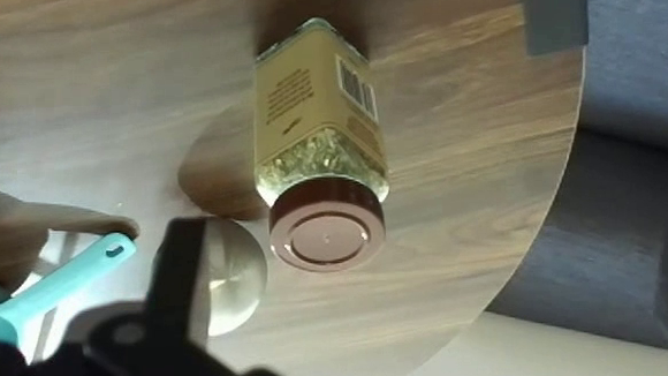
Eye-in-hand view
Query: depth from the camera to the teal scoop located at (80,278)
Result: about 47.6cm
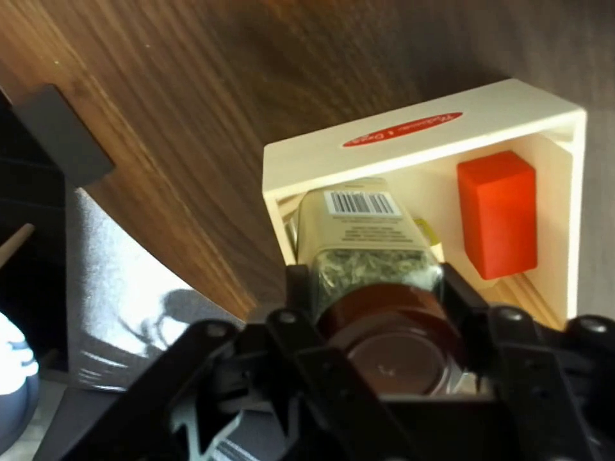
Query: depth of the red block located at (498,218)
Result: about 23.3cm
